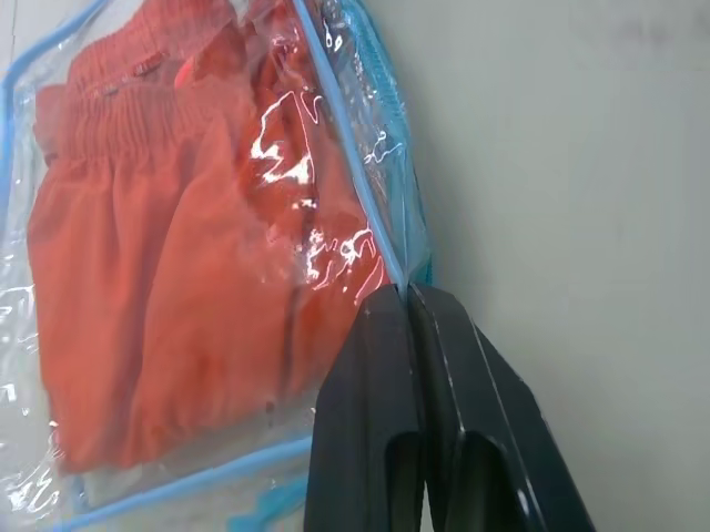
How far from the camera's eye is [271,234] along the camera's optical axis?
11.5 centimetres

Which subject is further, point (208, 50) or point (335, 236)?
point (208, 50)

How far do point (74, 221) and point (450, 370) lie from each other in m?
0.14

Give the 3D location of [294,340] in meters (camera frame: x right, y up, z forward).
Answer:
(-0.013, -0.017, 0.105)

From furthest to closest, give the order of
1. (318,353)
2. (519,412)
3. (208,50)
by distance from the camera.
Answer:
(208,50), (318,353), (519,412)

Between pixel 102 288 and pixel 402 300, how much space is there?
104mm

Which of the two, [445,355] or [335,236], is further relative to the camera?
[335,236]

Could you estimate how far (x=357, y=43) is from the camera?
0.12m

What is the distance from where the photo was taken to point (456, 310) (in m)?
0.08

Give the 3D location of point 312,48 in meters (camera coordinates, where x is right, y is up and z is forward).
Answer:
(-0.011, 0.065, 0.127)

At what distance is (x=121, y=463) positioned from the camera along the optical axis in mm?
127

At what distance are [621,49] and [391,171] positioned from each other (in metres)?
0.10

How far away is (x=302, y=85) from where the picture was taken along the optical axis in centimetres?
12.6

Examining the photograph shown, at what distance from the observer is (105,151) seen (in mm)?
155

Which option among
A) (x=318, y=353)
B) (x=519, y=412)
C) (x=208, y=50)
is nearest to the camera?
(x=519, y=412)

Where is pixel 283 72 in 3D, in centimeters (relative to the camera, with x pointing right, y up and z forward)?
(-2.0, 6.0, 13.2)

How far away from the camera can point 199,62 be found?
149 millimetres

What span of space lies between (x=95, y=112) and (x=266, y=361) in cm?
12.0

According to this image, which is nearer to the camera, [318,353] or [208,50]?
[318,353]

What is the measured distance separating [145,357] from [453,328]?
9.2 cm

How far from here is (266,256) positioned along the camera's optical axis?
113mm

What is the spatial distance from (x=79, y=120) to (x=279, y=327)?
0.12 m

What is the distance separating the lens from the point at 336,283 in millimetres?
104
